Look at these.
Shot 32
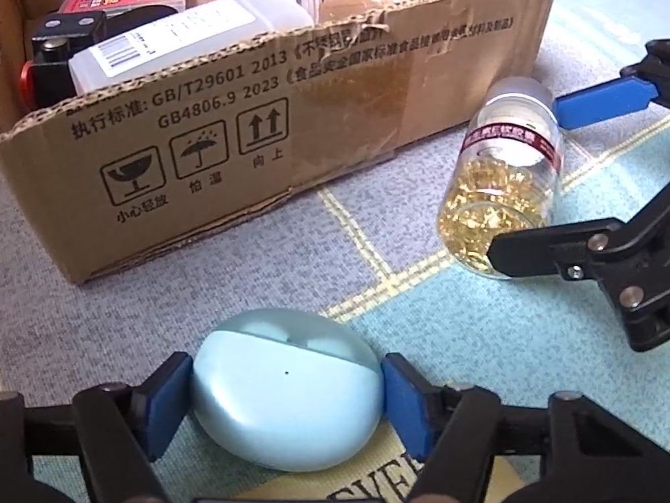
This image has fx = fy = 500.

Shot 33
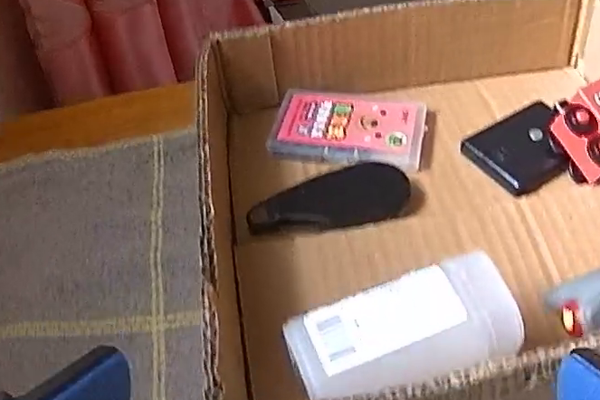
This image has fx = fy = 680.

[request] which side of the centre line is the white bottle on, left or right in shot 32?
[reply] left
